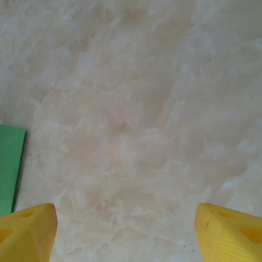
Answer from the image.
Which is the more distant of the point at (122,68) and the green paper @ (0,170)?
The green paper @ (0,170) is further away.
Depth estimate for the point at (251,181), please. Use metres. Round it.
The depth is 0.17m.
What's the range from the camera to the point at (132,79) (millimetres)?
237mm or so.
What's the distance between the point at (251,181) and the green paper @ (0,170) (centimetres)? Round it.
33cm or so.
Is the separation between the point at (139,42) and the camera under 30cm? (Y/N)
Y
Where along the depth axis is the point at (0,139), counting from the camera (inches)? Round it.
I'd say 13in.
